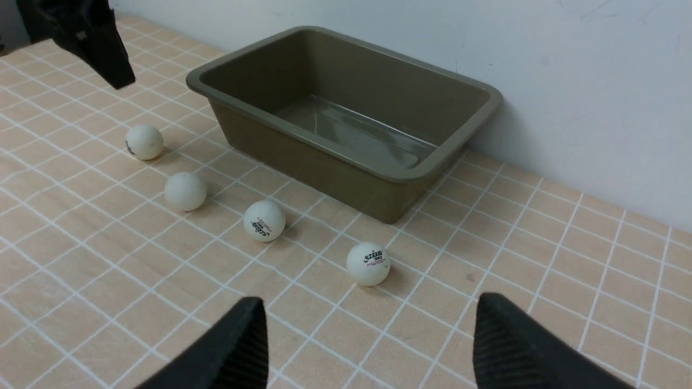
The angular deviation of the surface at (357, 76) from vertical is 9 degrees.
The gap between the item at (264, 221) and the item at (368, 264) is 75 millimetres.
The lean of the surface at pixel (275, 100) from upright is 13 degrees.
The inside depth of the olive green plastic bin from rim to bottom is 89 millimetres.
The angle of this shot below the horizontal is 39 degrees.
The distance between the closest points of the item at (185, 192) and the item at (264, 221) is 62 millimetres.
